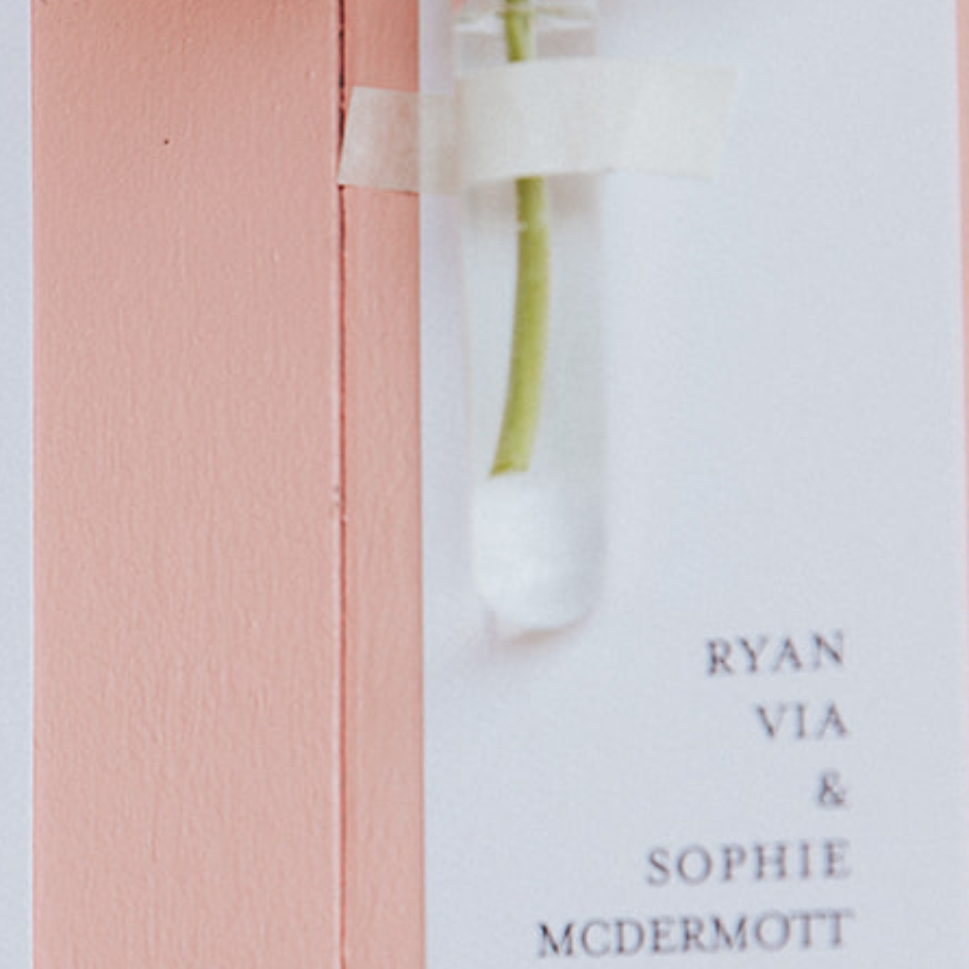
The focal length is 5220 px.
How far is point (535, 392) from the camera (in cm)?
65.5
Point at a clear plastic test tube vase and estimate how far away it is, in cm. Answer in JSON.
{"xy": [531, 255], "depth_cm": 65.5}
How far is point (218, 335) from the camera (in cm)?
68.3
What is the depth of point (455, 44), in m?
0.67
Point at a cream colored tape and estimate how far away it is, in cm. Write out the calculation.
Position in the image: (542, 124)
Opposite edges: (346, 142), (728, 107)
Apparent span = √((728 - 346)² + (142 - 107)²) = 384 px
True span ≈ 4.8 cm
Distance = focal length · true span / apparent span = 5220 · 4.8 / 384 = 65.2 cm
